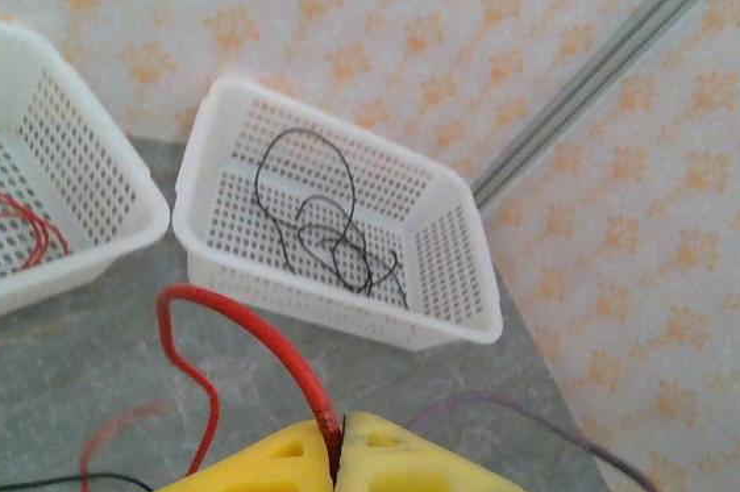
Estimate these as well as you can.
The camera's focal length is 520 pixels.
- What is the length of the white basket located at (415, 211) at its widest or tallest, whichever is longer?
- I'd say 35.3 centimetres.
